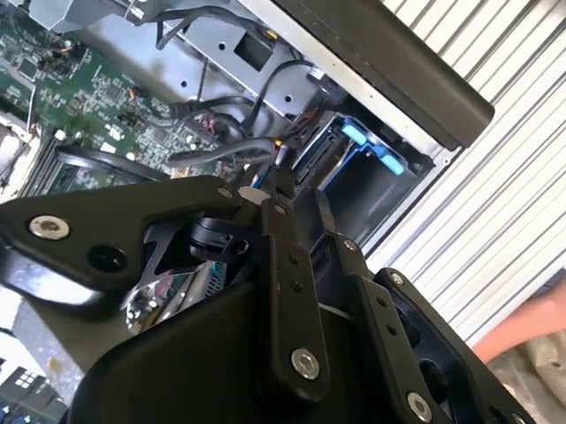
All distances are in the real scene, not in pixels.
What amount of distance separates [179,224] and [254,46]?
0.206 m

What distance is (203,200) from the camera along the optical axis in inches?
3.88

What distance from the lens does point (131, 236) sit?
74mm

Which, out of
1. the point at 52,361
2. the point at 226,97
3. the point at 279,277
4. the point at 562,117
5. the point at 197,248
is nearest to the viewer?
the point at 52,361

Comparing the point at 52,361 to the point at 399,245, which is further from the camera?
the point at 399,245

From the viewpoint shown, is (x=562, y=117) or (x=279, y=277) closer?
(x=279, y=277)

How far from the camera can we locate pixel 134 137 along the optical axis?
350 mm

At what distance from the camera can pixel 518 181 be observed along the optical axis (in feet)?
1.276

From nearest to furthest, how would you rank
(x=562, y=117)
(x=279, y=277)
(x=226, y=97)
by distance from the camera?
(x=279, y=277), (x=226, y=97), (x=562, y=117)

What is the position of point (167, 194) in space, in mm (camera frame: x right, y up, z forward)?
(-30, 4, 93)

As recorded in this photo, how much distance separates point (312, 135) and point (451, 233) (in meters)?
0.244

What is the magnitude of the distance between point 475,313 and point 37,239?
1.642 feet

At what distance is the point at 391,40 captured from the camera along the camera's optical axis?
19.2 centimetres

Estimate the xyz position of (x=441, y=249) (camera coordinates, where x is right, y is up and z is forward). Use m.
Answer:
(0.190, -0.046, 0.415)

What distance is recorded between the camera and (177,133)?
350 millimetres

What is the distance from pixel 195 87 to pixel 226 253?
286 millimetres

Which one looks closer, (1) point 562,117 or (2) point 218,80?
(2) point 218,80

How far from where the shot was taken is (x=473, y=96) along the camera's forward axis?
20.4cm

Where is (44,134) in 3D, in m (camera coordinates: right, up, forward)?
(-0.236, 0.076, 0.344)

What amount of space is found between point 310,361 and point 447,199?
1.247 feet

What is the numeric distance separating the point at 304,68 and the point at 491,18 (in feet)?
0.715

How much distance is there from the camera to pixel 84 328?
0.207 ft

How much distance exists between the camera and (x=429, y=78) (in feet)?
0.649
